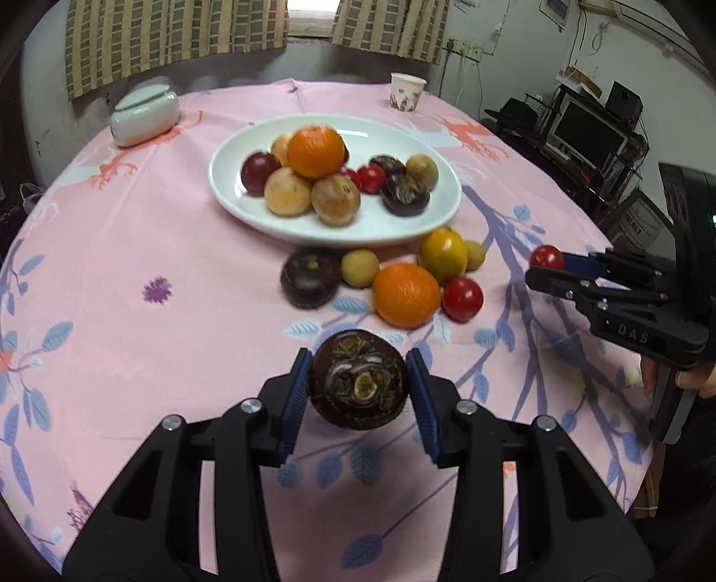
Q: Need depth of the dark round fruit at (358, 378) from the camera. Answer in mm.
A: 99 millimeters
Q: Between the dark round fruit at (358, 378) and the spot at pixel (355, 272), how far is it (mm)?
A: 97 millimeters
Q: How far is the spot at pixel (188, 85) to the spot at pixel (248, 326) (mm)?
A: 1127 millimeters
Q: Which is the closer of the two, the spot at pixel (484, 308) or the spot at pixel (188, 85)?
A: The spot at pixel (484, 308)
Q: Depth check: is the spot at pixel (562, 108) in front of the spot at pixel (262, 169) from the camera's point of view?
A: No
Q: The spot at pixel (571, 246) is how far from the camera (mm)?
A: 292 millimeters
